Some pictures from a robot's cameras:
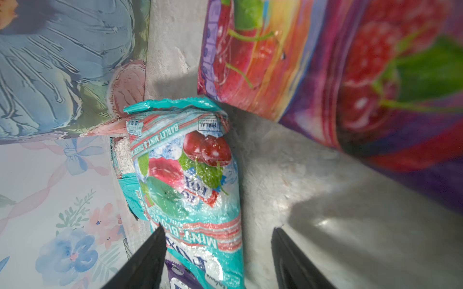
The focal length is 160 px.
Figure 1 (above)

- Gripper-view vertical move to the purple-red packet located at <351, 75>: up
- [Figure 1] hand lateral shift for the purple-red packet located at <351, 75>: 4.0 cm right
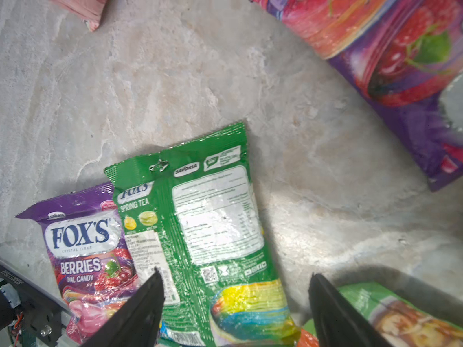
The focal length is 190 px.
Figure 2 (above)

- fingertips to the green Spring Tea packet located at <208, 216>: 5.6 cm
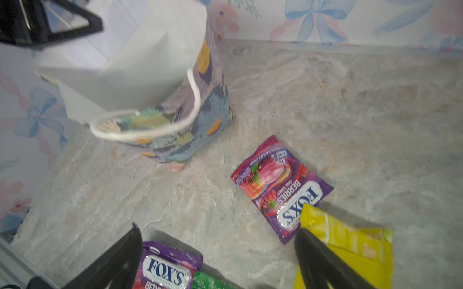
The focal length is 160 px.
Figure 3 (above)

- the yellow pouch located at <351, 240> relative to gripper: 21.1 cm right, 15.4 cm down, 10.1 cm forward
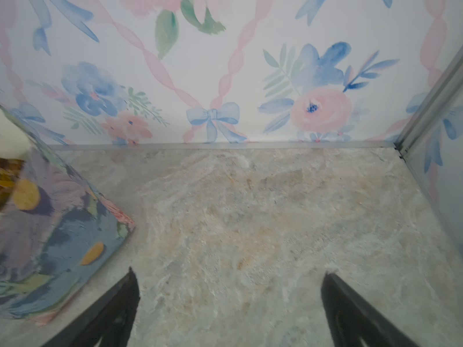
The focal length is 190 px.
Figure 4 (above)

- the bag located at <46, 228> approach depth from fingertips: 10.9 cm
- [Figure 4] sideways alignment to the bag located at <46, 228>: 20.4 cm left
